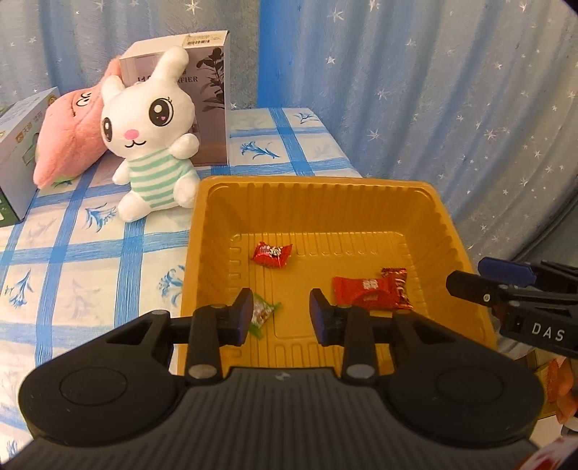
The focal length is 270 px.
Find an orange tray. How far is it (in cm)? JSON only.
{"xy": [346, 227], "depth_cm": 32.0}
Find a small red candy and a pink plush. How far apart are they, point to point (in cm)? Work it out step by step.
Small red candy: at (274, 256), depth ≈ 27.6 cm
Pink plush: at (71, 144), depth ≈ 28.9 cm
Gap in the image plane ≈ 33.4 cm
Depth gap = 28.9 - 27.6 = 1.3 cm
Distance = √(gap in the image plane² + depth gap²) = √(33.4² + 1.3²) = 33.4 cm
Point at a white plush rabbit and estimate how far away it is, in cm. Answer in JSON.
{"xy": [147, 118], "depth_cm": 23.9}
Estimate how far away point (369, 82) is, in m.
0.478
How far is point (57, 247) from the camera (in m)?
0.269
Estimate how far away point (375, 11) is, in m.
0.343
